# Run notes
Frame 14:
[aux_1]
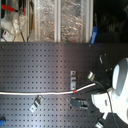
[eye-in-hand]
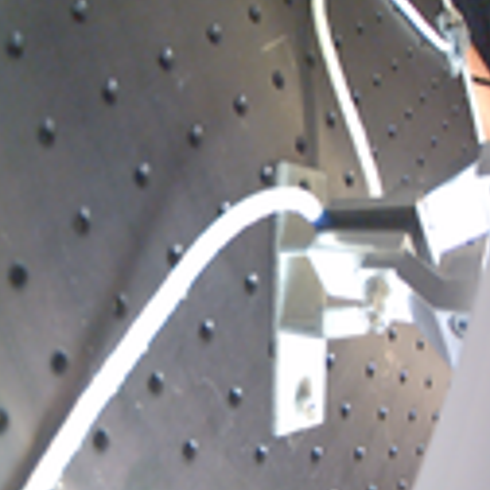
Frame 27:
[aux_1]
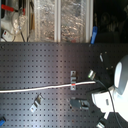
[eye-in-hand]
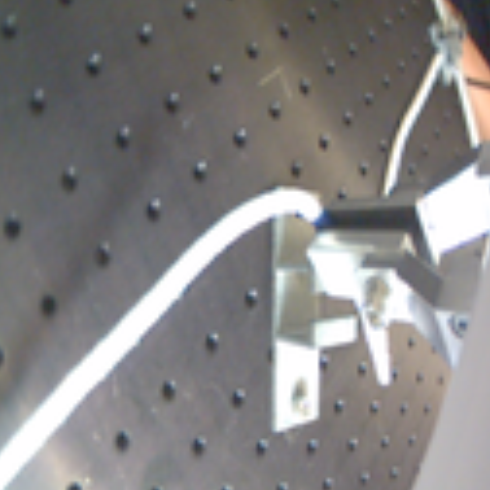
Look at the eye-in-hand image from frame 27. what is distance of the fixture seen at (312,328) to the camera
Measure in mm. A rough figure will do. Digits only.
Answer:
173
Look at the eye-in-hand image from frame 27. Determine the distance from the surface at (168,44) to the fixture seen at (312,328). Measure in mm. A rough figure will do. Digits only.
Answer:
109
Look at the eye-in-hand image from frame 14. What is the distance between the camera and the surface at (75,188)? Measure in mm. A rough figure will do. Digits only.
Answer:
126
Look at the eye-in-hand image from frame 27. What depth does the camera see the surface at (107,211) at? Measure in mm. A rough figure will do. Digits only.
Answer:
150
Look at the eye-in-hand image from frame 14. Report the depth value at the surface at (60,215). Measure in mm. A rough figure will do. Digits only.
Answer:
122
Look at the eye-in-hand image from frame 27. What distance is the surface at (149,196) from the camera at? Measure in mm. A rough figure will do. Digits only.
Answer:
160
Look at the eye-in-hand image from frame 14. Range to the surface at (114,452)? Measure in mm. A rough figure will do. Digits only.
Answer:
130
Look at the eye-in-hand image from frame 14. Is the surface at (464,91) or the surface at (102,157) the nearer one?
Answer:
surface at (102,157)
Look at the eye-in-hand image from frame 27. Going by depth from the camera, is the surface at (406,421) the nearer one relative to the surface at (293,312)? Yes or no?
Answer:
no
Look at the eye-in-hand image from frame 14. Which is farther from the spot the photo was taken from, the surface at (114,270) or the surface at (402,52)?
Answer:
surface at (402,52)
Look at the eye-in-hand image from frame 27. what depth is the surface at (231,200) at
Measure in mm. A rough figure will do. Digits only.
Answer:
182
